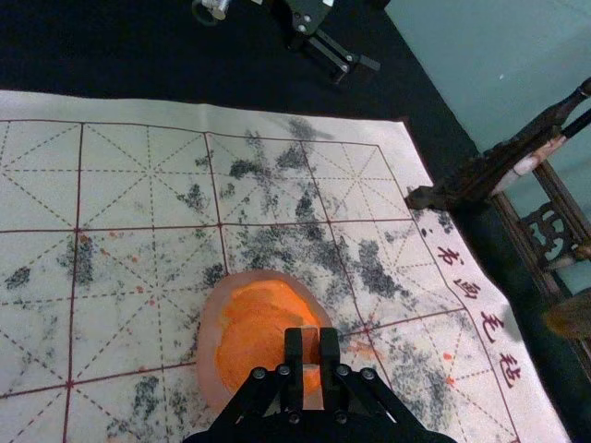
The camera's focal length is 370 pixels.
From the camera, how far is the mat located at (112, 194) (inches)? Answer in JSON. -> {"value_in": 10.6}
